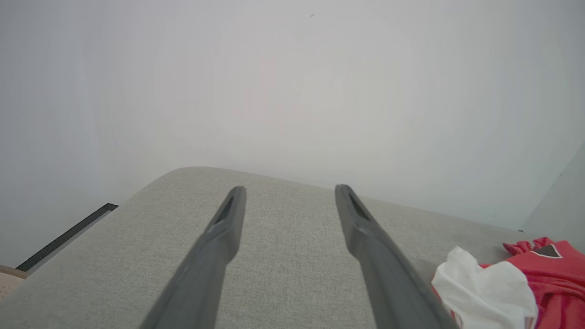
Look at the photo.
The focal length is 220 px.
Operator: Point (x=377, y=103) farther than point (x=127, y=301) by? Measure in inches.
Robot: About 13.2in.
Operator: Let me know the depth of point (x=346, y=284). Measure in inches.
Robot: About 10.2in.
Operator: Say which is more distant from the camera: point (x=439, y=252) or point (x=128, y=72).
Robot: Point (x=128, y=72).
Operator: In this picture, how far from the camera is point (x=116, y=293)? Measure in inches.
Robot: About 8.5in.
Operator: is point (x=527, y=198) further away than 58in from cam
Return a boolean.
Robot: False
